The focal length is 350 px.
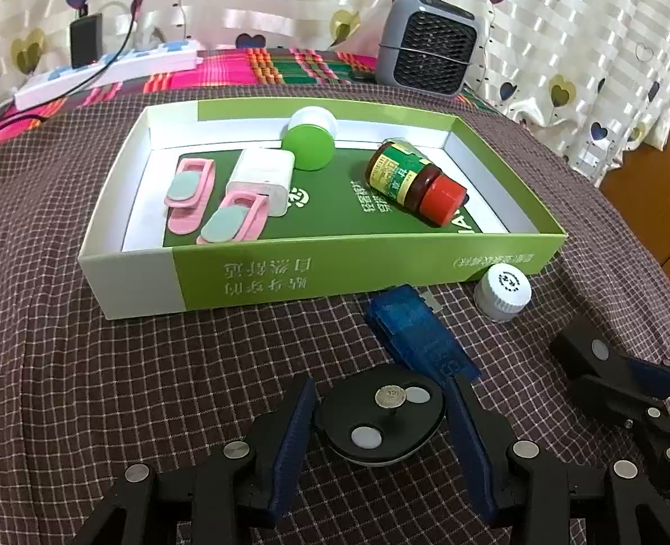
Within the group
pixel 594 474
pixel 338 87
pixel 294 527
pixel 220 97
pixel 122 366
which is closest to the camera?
pixel 594 474

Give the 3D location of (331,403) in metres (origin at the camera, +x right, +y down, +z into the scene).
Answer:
(-0.002, 0.044, 0.112)

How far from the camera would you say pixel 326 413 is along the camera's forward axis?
0.109 m

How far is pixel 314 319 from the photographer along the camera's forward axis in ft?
0.471

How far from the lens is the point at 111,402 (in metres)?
0.104

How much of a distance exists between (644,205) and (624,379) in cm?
89.8

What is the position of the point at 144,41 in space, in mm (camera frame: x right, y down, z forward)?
(-247, -288, 315)

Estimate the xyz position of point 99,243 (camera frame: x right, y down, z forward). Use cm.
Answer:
(-9.6, -1.3, 11.7)

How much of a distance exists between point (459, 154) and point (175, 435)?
10.49 inches

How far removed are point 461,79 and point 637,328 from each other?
1.121 feet

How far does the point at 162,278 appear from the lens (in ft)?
0.376

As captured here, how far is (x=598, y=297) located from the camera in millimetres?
194

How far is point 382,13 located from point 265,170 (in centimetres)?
43.4

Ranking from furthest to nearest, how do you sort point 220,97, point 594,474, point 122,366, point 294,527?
point 220,97 > point 122,366 > point 294,527 > point 594,474

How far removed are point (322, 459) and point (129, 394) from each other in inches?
2.99

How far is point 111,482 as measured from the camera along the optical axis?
3.30 inches

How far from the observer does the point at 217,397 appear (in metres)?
0.115

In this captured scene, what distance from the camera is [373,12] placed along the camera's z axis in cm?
41.7

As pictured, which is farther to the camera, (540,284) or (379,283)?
(540,284)

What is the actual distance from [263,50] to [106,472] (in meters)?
0.520

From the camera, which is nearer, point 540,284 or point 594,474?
point 594,474

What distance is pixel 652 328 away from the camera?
0.594 ft

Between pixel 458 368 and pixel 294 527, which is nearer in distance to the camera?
pixel 294 527
